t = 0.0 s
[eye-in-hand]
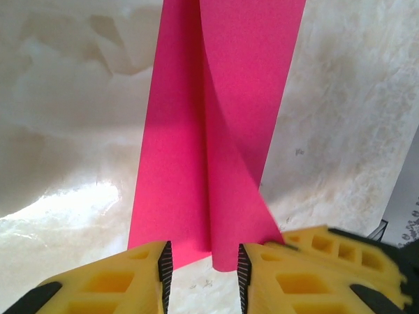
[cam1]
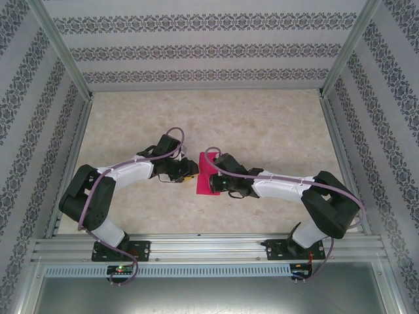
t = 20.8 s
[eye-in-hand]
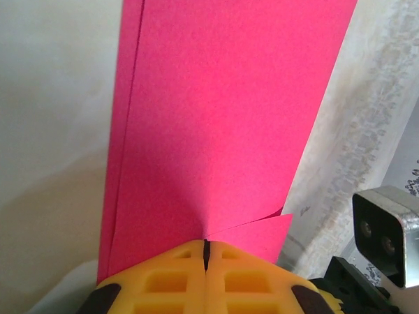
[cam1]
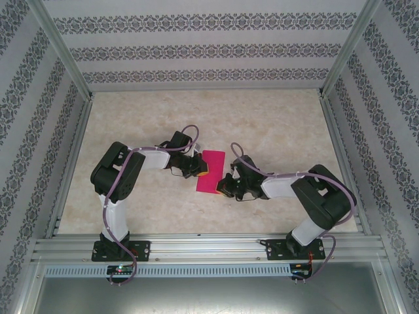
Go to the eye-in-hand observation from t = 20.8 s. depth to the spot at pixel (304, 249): 22 centimetres
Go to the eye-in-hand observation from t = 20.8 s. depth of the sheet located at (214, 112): 7 centimetres
